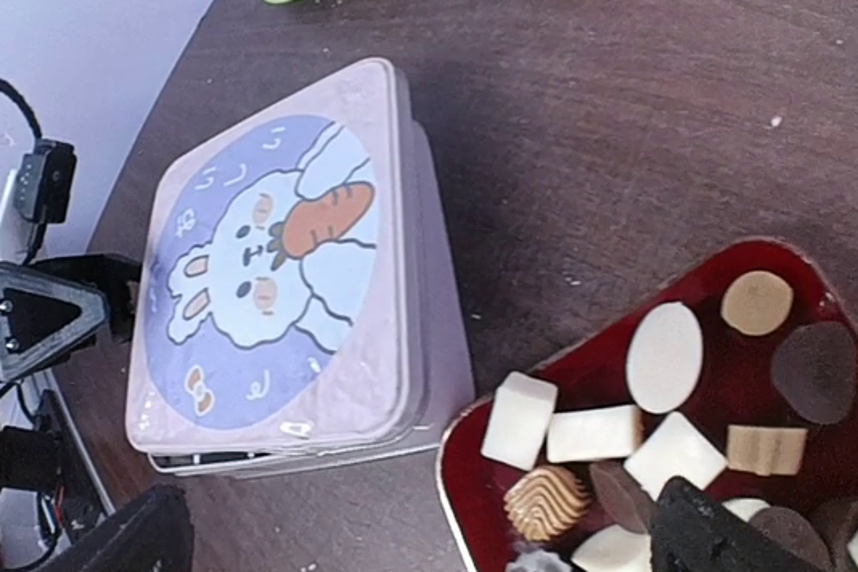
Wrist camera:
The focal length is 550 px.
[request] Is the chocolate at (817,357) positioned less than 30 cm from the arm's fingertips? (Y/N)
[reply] Y
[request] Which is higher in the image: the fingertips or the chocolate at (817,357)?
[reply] the chocolate at (817,357)
